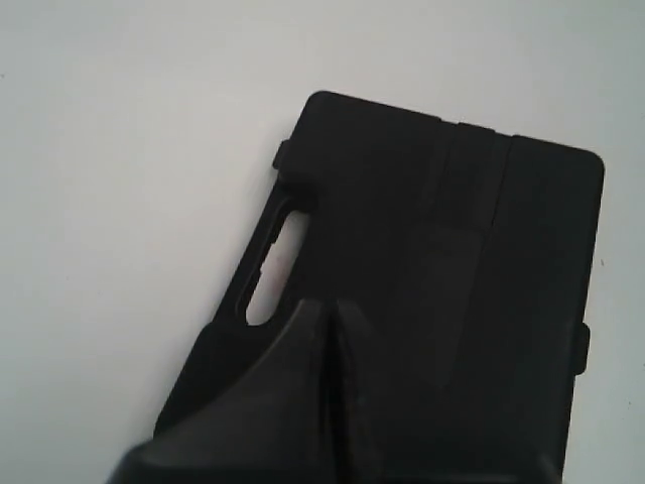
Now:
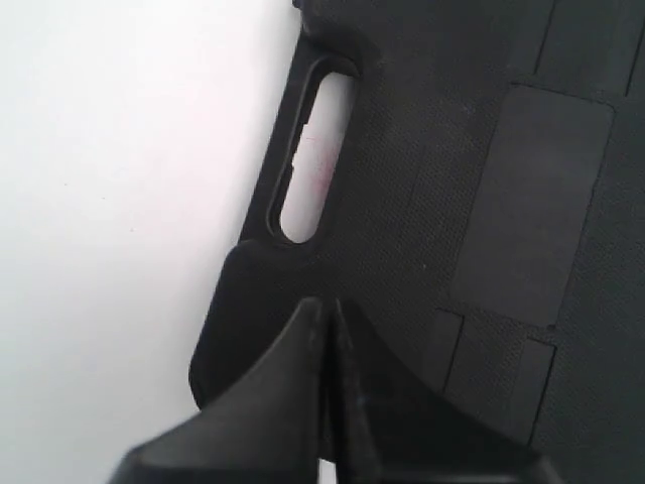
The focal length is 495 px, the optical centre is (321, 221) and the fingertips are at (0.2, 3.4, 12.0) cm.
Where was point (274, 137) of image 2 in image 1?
[248, 246]
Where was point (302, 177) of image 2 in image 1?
[265, 283]
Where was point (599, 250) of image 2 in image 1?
[477, 332]
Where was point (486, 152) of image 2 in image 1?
[399, 261]
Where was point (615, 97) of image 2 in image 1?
[484, 227]
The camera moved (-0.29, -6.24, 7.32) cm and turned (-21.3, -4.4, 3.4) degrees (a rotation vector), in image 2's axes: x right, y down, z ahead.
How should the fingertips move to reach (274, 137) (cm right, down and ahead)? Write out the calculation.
In image 1: (248, 246)
Lens distortion: small
With the camera's turn undone = (248, 246) rotated by (21.3, 4.4, -3.4) degrees = (280, 60)
Disparity in y = 60 - 137 = -77 px
Pixels from centre = 60 - 221 = -161 px
Depth = (focal length * move down - pixels from centre * move ahead) / disparity = (495 * (-6.24) - (-161) * 7.32) / (-77) = (-3088.8 - (-1178.52)) / (-77) = -1910.28 / (-77) = 24.8 cm
Right of the camera = (x - centre x) * depth / focal length = (274 - 321) * 24.8 / 495 = -2.4 cm
Down from the camera = (y - centre y) * depth / focal length = (137 - 221) * 24.8 / 495 = -4.2 cm
From the fingertips = (right, down, depth) - fingertips = (-2.4, -4.2, 24.8) - (0.2, 3.4, 12.0) = (-2.6, -7.6, 12.8) cm
Is that point where the fingertips would close? no
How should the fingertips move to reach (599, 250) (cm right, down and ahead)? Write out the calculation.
In image 1: (477, 332)
Lens distortion: small
With the camera's turn undone = (477, 332) rotated by (21.3, 4.4, -3.4) degrees = (519, 135)
Disparity in y = 135 - 250 = -115 px
Pixels from centre = 135 - 221 = -86 px
Depth = (focal length * move down - pixels from centre * move ahead) / disparity = (495 * (-6.24) - (-86) * 7.32) / (-115) = (-3088.8 - (-629.52)) / (-115) = -2459.28 / (-115) = 21.4 cm
Right of the camera = (x - centre x) * depth / focal length = (599 - 321) * 21.4 / 495 = 12.0 cm
Down from the camera = (y - centre y) * depth / focal length = (250 - 221) * 21.4 / 495 = 1.3 cm
From the fingertips = (right, down, depth) - fingertips = (12.0, 1.3, 21.4) - (0.2, 3.4, 12.0) = (11.8, -2.1, 9.4) cm
Is that point where the fingertips would close? no
